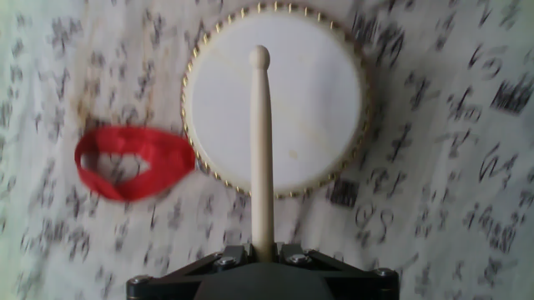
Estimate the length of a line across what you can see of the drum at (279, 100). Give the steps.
True span ≈ 15.8 cm
Endpoints: (181, 100), (370, 100)
Span in pixels = 370 - 181 = 189 px
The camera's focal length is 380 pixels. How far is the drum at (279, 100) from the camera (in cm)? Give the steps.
Distance = focal length * true span / span in pixels = 380 * 15.8 / 189 = 31.8 cm
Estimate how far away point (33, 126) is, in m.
0.45
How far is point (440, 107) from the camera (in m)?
0.41
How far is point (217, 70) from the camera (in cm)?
30.8
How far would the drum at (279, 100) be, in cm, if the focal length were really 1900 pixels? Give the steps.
Distance = focal length * true span / span in pixels = 1900 * 15.8 / 189 = 158.8 cm
